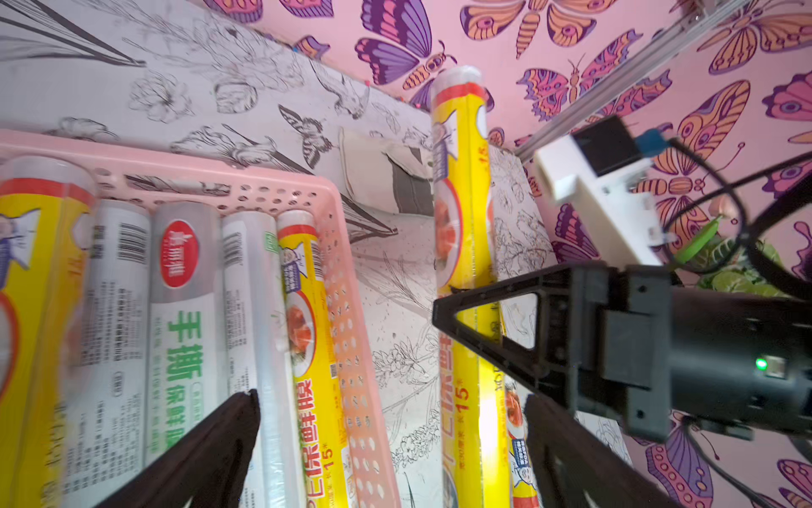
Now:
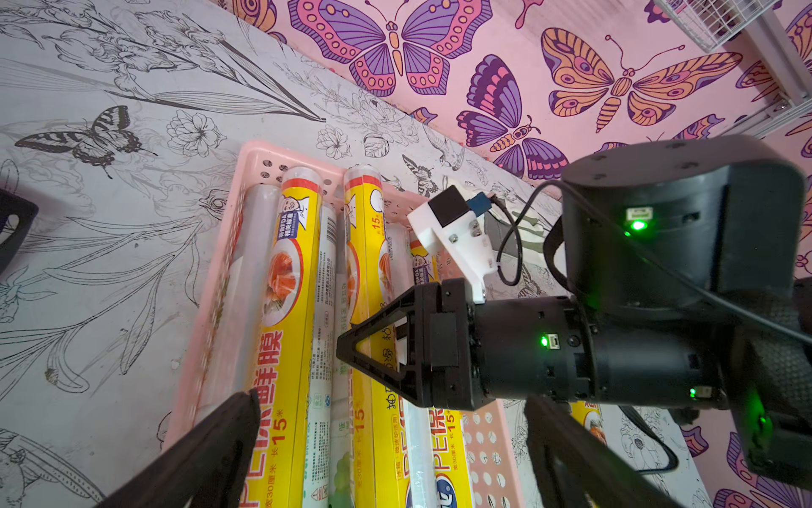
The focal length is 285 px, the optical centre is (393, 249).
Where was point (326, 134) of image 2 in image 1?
[147, 85]
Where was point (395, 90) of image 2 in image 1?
[264, 12]
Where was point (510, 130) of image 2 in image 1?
[422, 60]
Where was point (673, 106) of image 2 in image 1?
[593, 21]
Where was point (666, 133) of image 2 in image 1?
[587, 54]
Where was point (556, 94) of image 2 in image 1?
[468, 11]
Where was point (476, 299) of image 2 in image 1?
moved
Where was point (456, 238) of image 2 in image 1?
moved
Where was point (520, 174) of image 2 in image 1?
hidden
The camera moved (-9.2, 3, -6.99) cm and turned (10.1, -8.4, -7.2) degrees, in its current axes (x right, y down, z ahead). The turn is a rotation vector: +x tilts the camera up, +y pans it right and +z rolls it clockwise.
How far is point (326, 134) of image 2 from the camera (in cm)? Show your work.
In image 1: (147, 85)
Lens distortion: small, but non-square pixels can throw off triangulation
Estimated depth ≈ 42.8 cm
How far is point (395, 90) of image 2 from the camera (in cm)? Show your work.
In image 1: (264, 12)
Lens distortion: small, but non-square pixels can throw off triangulation
Estimated depth ≈ 56.9 cm
